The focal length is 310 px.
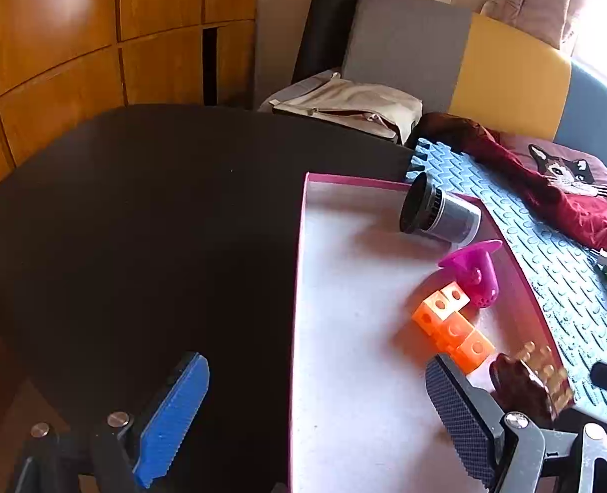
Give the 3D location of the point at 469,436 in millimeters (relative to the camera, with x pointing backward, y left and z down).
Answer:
(-66, -47, 53)

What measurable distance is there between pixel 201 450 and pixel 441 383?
0.464 ft

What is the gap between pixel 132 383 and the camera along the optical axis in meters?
0.171

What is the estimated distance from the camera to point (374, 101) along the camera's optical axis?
0.636 meters

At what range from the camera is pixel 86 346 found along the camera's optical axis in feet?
0.610

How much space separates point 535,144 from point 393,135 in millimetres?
548

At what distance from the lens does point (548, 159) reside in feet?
2.096

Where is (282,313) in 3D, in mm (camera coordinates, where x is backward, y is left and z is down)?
(-223, 16, 49)

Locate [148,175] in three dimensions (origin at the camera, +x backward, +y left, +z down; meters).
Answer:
(-0.365, 0.205, -0.097)

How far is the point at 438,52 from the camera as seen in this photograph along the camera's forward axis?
0.773 meters

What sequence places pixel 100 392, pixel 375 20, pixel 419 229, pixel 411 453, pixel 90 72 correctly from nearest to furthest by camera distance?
1. pixel 411 453
2. pixel 100 392
3. pixel 419 229
4. pixel 90 72
5. pixel 375 20

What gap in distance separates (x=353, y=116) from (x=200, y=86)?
0.741 metres

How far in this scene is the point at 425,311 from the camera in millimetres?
192

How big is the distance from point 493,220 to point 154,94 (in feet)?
3.211

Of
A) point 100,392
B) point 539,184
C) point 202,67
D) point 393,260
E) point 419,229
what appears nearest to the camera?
point 100,392

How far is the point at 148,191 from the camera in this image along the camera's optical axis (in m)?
0.335

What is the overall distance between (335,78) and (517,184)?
63.2 cm

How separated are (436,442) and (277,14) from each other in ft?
4.959

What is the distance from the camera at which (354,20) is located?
2.729 ft

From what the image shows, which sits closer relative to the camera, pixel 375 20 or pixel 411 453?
pixel 411 453

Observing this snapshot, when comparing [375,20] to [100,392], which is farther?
[375,20]

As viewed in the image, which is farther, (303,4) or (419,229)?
(303,4)

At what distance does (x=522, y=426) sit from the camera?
2.22 inches
